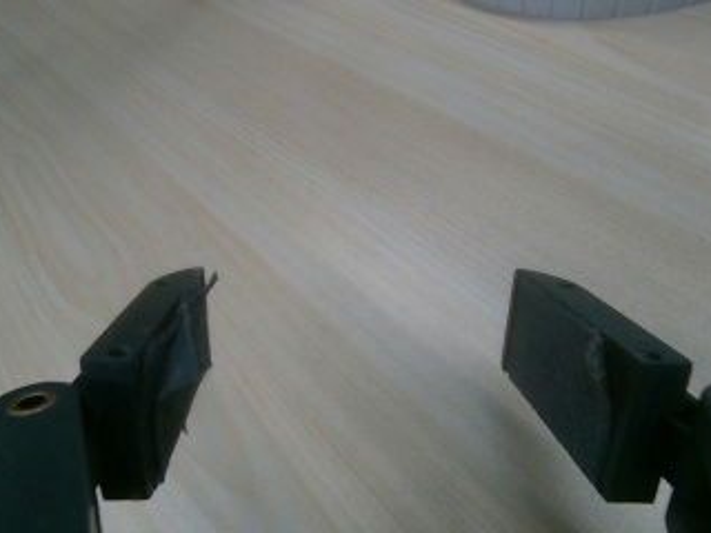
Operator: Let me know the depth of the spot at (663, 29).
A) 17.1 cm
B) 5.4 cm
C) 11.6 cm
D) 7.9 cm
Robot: A) 17.1 cm
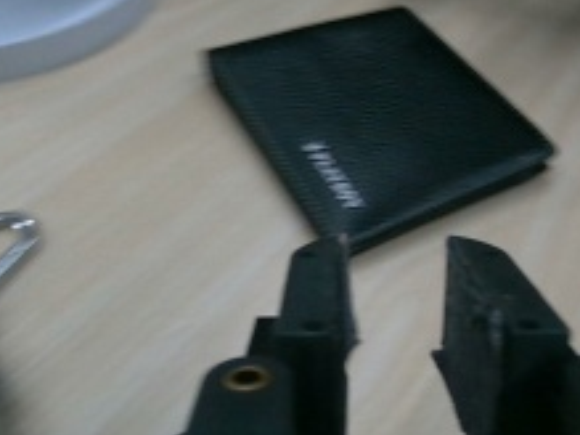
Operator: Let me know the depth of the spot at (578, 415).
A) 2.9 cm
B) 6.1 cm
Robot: B) 6.1 cm
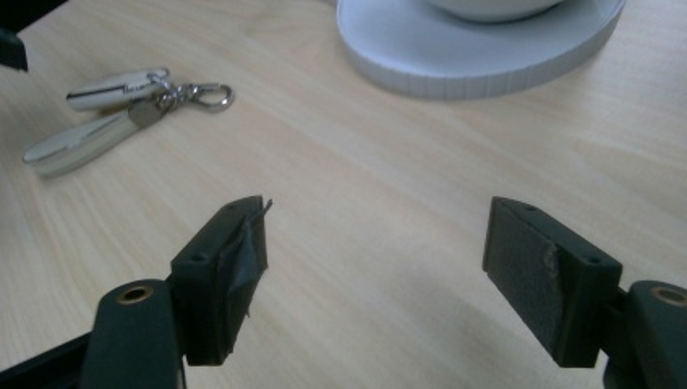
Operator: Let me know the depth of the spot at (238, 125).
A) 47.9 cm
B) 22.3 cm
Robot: B) 22.3 cm
